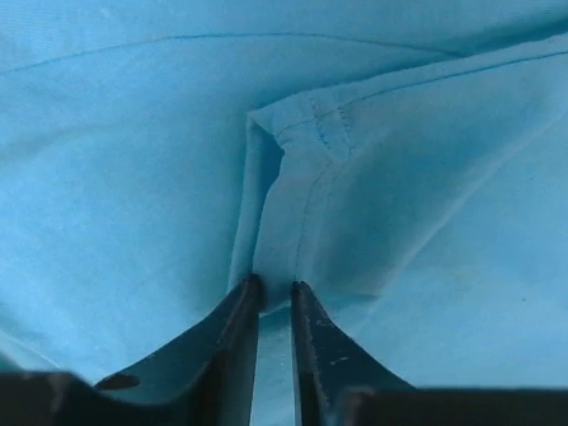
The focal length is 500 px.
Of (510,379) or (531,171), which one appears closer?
(531,171)

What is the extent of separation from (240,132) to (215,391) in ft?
0.234

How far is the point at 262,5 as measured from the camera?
11.6cm

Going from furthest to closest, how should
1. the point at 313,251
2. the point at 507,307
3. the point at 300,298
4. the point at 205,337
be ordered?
the point at 507,307
the point at 313,251
the point at 300,298
the point at 205,337

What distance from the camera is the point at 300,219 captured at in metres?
0.141

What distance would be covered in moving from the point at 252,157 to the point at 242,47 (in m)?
0.027

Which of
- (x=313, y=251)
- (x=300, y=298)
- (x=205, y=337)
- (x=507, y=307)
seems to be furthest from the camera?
(x=507, y=307)

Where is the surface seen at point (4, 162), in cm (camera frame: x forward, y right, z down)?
(12.7, -7.1, -1.3)

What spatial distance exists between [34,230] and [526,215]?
14.5cm

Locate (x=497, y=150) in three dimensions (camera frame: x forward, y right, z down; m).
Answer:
(0.137, 0.059, -0.017)

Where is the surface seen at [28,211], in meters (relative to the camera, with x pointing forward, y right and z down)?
(0.135, -0.069, 0.000)

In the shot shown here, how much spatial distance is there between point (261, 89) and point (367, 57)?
1.08 inches

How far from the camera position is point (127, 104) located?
0.405ft

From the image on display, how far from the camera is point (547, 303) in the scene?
0.171m

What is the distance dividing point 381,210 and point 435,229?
19 mm

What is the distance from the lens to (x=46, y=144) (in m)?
0.126

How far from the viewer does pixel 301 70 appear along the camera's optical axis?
0.405ft

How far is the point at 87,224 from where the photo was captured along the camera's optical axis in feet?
0.452

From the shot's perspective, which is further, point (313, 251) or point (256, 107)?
point (313, 251)

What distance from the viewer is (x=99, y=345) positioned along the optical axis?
0.520 feet

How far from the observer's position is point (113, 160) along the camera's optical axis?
5.10 inches

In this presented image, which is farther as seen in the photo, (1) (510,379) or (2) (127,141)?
(1) (510,379)

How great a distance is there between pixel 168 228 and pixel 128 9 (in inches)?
2.24
